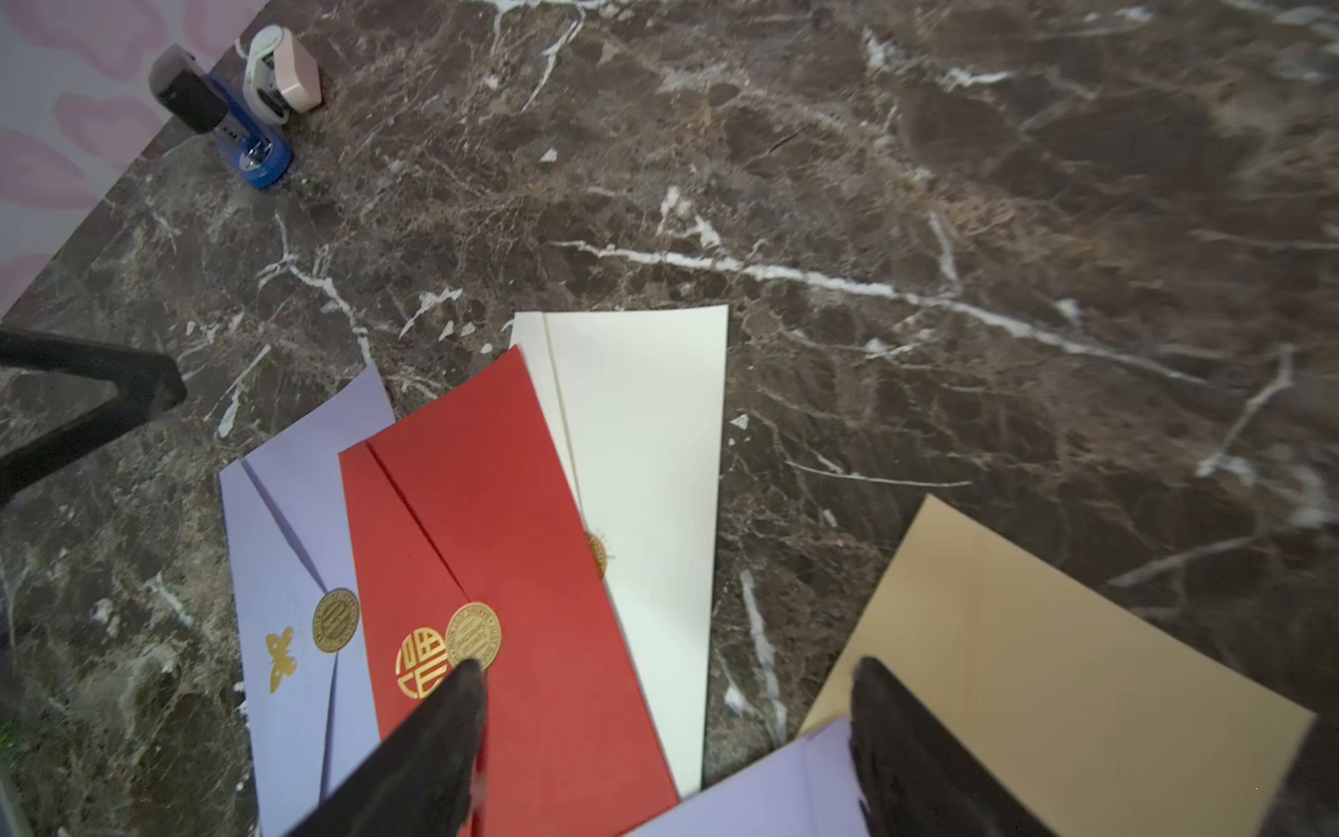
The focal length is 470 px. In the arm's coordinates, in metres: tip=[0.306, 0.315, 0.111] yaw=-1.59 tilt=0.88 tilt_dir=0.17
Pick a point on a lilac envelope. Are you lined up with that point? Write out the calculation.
Lilac envelope: pixel (797, 794)
Going straight down, the gripper lands at: (719, 660)
Error right in the picture: about 0.025 m
Error up in the picture: about -0.038 m
Picture right, in the arm's axes = (cos(yaw), sin(yaw)) = (cos(-1.59), sin(-1.59)) = (-0.019, -1.000)
Picture up, in the arm's axes = (-sin(yaw), cos(yaw)) = (1.000, -0.019)
Move = error right * picture right + error up * picture up = 0.025 * (-0.019, -1.000) + (-0.038) * (1.000, -0.019) = (-0.038, -0.024) m
Goal = tip + move = (0.306, 0.315) + (-0.038, -0.024) = (0.268, 0.291) m
Length of the move = sqrt((-0.038)^2 + (-0.024)^2) = 0.045 m
Lined up (within 0.02 m)? 0.045 >= 0.02, so no
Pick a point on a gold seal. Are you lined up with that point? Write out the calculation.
Gold seal: pixel (337, 612)
Going straight down, the gripper lands at: (719, 660)
Error right in the picture: about -0.181 m
Error up in the picture: about 0.015 m
Picture right, in the arm's axes = (cos(yaw), sin(yaw)) = (cos(-1.59), sin(-1.59)) = (-0.019, -1.000)
Picture up, in the arm's axes = (-sin(yaw), cos(yaw)) = (1.000, -0.019)
Move = error right * picture right + error up * picture up = -0.181 * (-0.019, -1.000) + 0.015 * (1.000, -0.019) = (0.018, 0.181) m
Goal = tip + move = (0.306, 0.315) + (0.018, 0.181) = (0.324, 0.496) m
Length of the move = sqrt(0.018^2 + 0.181^2) = 0.182 m
Lined up (within 0.02 m)? 0.182 >= 0.02, so no
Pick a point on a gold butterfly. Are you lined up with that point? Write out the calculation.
Gold butterfly: pixel (286, 667)
Going straight down, the gripper lands at: (719, 660)
Error right in the picture: about -0.205 m
Error up in the picture: about -0.009 m
Picture right, in the arm's axes = (cos(yaw), sin(yaw)) = (cos(-1.59), sin(-1.59)) = (-0.019, -1.000)
Picture up, in the arm's axes = (-sin(yaw), cos(yaw)) = (1.000, -0.019)
Move = error right * picture right + error up * picture up = -0.205 * (-0.019, -1.000) + (-0.009) * (1.000, -0.019) = (-0.005, 0.205) m
Goal = tip + move = (0.306, 0.315) + (-0.005, 0.205) = (0.301, 0.520) m
Length of the move = sqrt((-0.005)^2 + 0.205^2) = 0.205 m
Lined up (within 0.02 m)? 0.205 >= 0.02, so no
